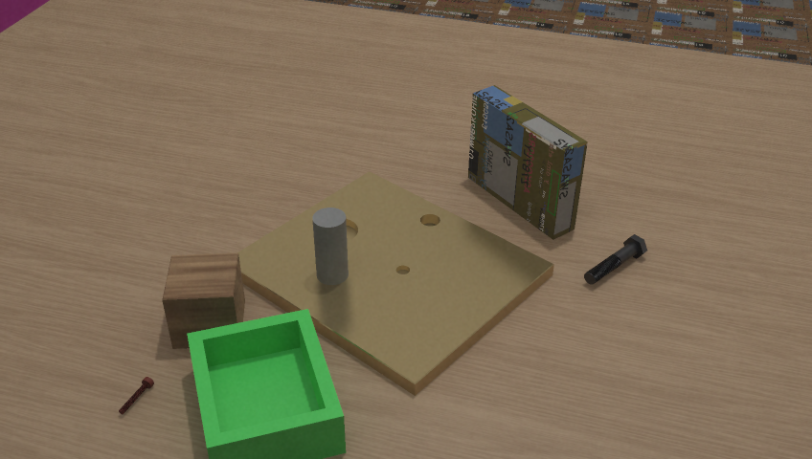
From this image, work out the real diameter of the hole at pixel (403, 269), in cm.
0.8 cm.
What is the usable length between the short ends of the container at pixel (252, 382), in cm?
6.1 cm.
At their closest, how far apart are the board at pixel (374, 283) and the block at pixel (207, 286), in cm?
0.9 cm.
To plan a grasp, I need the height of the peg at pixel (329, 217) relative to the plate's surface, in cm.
4.1 cm.
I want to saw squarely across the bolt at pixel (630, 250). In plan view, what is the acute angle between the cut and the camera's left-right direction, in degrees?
47°.
